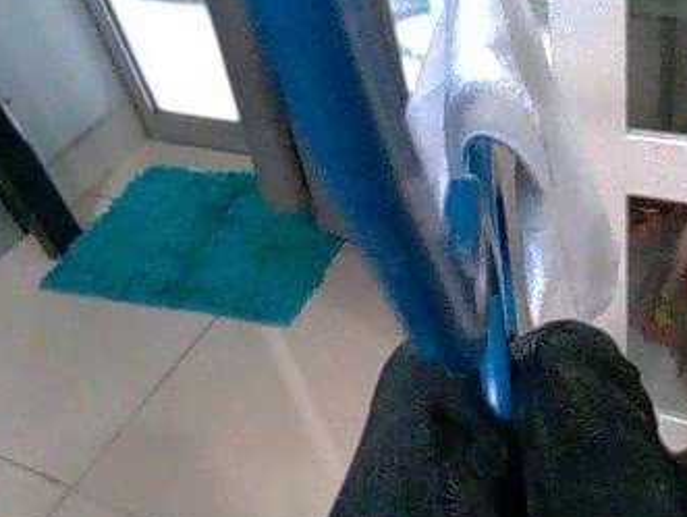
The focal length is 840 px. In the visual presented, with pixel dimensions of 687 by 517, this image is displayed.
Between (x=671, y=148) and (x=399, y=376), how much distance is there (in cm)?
63.1

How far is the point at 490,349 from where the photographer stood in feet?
0.257

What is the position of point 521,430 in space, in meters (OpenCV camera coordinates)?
(0.016, 0.015, 0.072)

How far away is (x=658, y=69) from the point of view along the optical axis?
63.9 cm

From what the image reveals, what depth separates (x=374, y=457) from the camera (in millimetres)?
71

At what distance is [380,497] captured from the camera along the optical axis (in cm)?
6.6

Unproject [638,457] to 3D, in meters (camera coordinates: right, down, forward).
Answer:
(0.024, 0.016, 0.065)

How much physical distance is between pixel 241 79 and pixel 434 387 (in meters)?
1.097

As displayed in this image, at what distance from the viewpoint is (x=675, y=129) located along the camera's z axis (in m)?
0.663

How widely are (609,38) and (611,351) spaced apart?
577 mm

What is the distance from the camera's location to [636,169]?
0.672 metres

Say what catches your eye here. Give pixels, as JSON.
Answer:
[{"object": "blue hanger", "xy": [301, 65]}]

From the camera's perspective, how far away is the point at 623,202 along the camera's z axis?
2.270ft

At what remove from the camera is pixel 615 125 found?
0.655 meters
